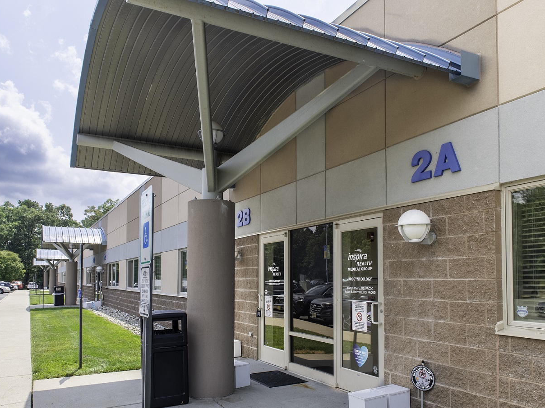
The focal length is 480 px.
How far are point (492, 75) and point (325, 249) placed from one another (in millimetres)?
3687

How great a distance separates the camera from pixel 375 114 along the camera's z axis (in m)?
6.46

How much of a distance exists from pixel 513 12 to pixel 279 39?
7.72ft

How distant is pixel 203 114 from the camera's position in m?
6.14

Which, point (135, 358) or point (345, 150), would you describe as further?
point (135, 358)

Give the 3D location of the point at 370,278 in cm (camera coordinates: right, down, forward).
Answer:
(135, 103, 655)

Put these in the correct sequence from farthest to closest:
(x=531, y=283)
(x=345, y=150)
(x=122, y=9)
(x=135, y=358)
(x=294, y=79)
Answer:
(x=135, y=358) → (x=294, y=79) → (x=345, y=150) → (x=122, y=9) → (x=531, y=283)

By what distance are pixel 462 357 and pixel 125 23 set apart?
18.5 feet

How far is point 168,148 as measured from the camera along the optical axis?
978 centimetres

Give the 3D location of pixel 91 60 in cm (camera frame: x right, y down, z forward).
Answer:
(-257, -205, 683)

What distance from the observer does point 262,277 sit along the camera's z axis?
9529 mm

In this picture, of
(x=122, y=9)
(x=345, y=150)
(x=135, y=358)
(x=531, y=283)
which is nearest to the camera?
(x=531, y=283)

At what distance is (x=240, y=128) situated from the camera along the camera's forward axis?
9.73m

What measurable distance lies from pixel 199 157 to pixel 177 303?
20.1 feet

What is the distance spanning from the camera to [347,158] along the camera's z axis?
275 inches

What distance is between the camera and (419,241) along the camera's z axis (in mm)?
5332

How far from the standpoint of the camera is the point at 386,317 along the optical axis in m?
6.04

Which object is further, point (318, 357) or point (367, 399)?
point (318, 357)

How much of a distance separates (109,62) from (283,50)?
2559mm

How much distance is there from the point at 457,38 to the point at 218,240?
164 inches

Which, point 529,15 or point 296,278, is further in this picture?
point 296,278

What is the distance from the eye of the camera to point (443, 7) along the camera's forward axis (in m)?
5.59

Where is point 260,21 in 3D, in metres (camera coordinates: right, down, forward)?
(-0.12, -1.79, 4.67)
